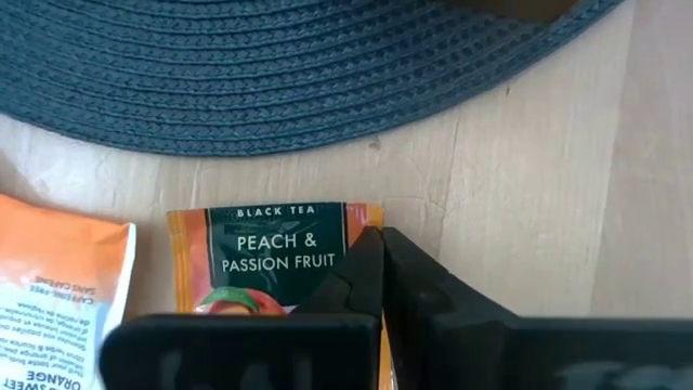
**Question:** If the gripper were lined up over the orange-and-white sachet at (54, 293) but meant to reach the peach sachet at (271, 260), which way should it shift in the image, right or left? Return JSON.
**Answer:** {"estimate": "right"}

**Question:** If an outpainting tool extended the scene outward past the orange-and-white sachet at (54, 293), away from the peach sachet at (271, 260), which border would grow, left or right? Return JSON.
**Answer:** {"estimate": "left"}

